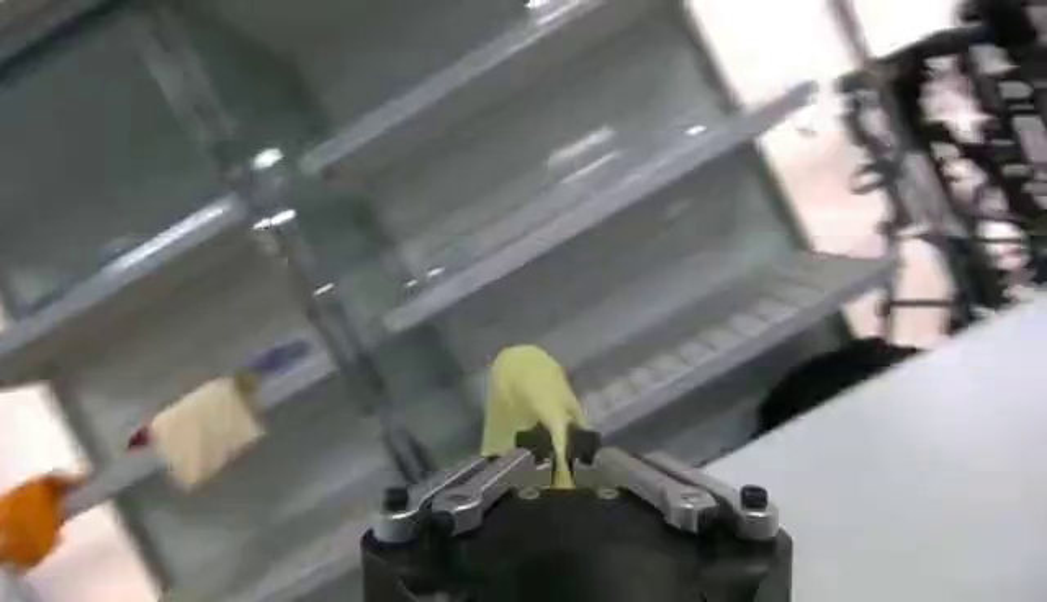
Prompt: Camera distance of the fabric at pixel x=205, y=429, in cm? Just the number.
Response: 101.7

Prompt: Hey, how wide's the fabric at pixel x=205, y=429, in cm? Just the number.
Response: 19.3

